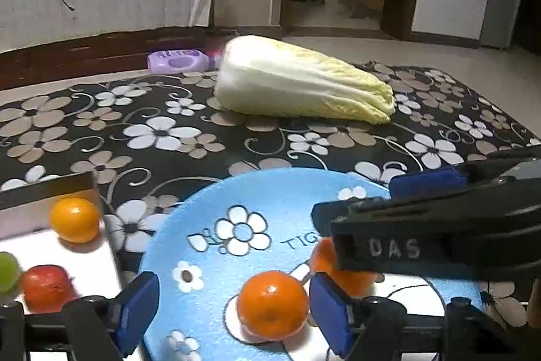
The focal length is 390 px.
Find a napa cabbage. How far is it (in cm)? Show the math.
Pixel: (302, 82)
Endpoints: (301, 117), (311, 49)
Span in the image = √((311 − 301)² + (117 − 49)²) = 69 px
Real span ≈ 7.6 cm
Distance = focal length × real span ÷ span in the image = 390 × 7.6 ÷ 69 = 43.0 cm
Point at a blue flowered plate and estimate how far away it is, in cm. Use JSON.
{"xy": [204, 227], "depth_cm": 26.5}
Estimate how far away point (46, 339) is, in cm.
8.6
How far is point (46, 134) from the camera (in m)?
0.396
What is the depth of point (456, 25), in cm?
247.8
